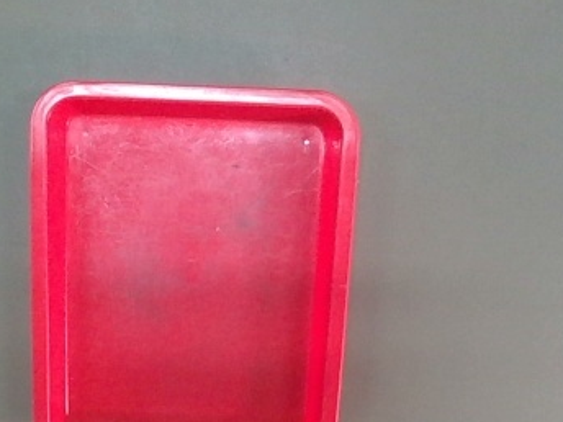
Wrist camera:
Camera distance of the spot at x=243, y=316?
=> ~55 centimetres
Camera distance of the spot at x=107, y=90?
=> ~51 centimetres
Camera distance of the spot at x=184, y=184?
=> ~54 centimetres
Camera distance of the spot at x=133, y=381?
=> ~55 centimetres
